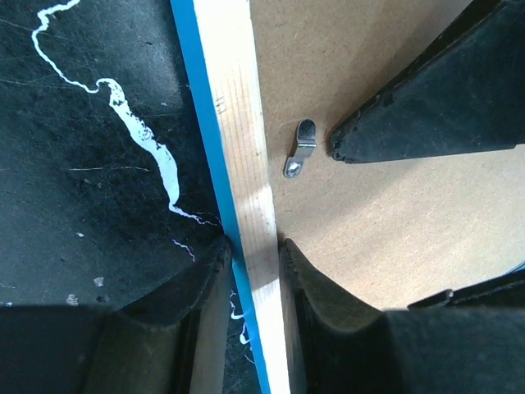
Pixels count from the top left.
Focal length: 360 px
To be level with the small metal clip near [306, 126], the gripper must still advance 0.7 inches.
Centering the tool tip on the small metal clip near [306, 126] calls for a sideways translation of 0.7 inches to the right.
